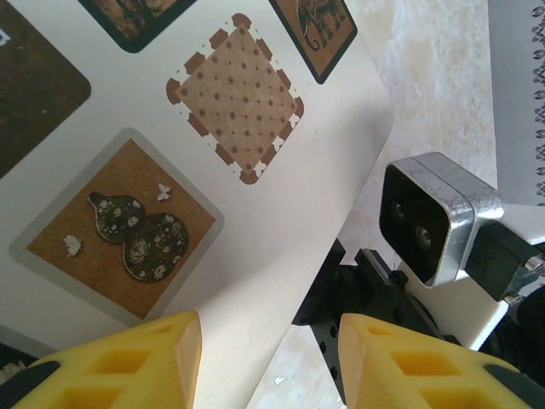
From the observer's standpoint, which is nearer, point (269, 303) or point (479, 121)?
point (269, 303)

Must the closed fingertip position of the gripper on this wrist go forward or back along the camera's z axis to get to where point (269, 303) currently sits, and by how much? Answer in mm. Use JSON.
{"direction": "forward", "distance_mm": 18}

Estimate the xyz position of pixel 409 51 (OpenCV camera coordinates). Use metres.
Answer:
(0.144, -0.158, 0.337)

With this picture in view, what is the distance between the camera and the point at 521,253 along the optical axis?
106 millimetres

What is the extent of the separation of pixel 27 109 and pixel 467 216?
126 mm

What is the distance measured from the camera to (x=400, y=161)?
0.453ft

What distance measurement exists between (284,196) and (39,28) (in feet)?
0.254

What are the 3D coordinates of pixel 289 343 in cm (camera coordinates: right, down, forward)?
(1.6, 9.8, 23.9)

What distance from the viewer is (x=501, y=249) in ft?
0.354

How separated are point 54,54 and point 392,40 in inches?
12.57

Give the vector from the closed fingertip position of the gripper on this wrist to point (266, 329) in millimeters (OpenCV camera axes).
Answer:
(-1, 7, 18)

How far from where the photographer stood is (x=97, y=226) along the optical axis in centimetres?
7.8

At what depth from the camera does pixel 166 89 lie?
86 mm

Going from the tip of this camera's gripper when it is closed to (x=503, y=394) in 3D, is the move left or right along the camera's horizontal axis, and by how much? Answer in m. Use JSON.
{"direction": "right", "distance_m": 0.039}

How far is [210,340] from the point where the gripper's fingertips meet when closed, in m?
0.018

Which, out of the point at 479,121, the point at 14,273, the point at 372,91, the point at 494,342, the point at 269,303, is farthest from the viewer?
the point at 479,121

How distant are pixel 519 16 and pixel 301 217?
60.9 cm

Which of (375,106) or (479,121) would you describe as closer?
(375,106)

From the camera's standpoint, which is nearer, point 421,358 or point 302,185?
point 421,358

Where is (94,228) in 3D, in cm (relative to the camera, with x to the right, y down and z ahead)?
(-4.0, 0.5, 7.7)

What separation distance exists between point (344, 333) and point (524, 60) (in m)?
0.625

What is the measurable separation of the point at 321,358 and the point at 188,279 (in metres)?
0.207

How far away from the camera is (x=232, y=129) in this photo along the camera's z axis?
0.099 meters

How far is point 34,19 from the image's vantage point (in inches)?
2.69

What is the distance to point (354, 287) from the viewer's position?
185 mm

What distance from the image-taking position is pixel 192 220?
0.303 ft

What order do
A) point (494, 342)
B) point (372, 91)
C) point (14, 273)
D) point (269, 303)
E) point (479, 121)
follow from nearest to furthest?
1. point (14, 273)
2. point (269, 303)
3. point (372, 91)
4. point (494, 342)
5. point (479, 121)
